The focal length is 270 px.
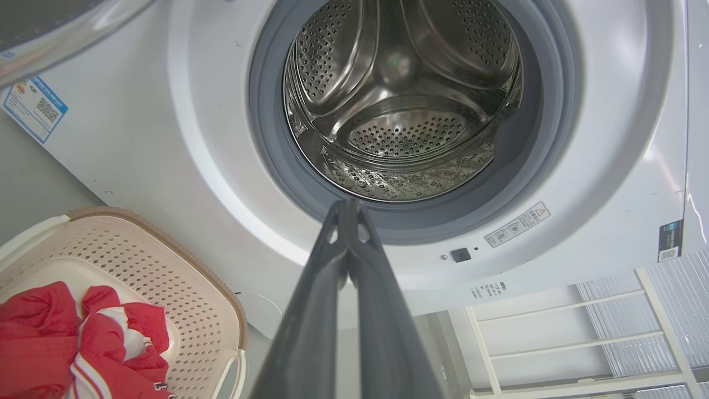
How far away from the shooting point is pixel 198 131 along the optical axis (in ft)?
1.120

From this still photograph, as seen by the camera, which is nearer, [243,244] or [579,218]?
[579,218]

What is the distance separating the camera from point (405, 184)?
0.698 meters

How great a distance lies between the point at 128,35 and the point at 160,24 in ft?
0.138

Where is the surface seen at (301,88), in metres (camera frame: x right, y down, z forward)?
(-0.127, -0.259, 0.678)

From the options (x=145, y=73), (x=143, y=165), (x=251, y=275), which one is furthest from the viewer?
(x=251, y=275)

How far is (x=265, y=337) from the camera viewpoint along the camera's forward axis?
0.618 m

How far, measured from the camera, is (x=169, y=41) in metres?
0.272

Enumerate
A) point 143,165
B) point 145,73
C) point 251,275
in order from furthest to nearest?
point 251,275 → point 143,165 → point 145,73

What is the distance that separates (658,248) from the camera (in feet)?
1.038

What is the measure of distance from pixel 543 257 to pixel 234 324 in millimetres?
464

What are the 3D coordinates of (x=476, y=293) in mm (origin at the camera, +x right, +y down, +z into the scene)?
(187, 152, 410)

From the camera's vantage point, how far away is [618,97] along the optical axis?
0.249 meters

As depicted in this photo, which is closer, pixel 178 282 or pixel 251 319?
pixel 178 282

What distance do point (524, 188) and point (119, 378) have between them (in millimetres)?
527

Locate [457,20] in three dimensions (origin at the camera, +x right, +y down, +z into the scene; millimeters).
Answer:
(209, -345, 536)

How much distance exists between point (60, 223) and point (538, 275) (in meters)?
0.587

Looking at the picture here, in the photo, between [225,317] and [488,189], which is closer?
[488,189]

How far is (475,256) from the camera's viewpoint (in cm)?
39.2

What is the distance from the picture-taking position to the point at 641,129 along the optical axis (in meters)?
0.252

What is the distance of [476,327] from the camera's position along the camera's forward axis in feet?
6.896

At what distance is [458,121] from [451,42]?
186mm

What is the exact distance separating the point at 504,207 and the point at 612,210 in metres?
0.112
